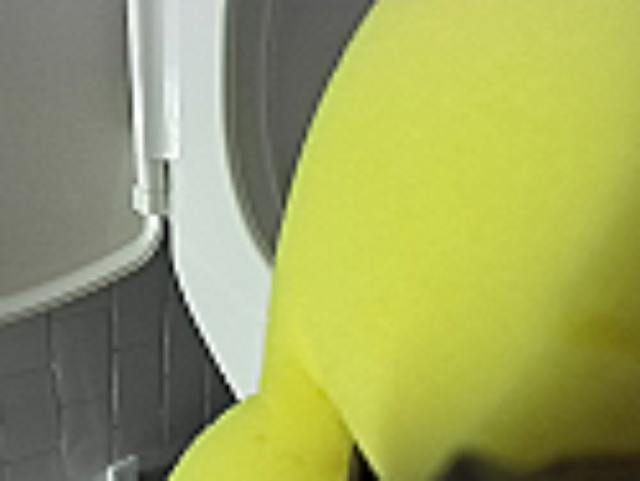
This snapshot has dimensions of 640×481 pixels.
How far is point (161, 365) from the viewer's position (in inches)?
30.38

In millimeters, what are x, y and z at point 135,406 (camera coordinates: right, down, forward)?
(-318, 288, 773)

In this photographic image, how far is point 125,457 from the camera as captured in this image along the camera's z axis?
0.802 meters

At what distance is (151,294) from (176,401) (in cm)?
23.5

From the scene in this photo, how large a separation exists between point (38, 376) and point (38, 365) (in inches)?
0.70

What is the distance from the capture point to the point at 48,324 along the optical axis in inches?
25.28

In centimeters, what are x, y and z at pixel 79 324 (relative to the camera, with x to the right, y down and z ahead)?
(-35.7, 12.6, 66.6)

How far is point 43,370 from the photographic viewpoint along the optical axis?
0.663 m

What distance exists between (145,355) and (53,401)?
145mm

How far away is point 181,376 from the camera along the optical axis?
0.804m

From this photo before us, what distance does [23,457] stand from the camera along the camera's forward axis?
0.694m

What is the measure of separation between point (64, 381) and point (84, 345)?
65mm

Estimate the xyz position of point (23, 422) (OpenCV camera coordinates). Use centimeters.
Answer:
(-44.7, 27.4, 67.2)

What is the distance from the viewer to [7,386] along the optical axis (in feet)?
2.107

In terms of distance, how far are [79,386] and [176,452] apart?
266mm

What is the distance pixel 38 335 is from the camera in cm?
63.9

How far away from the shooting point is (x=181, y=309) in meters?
0.756
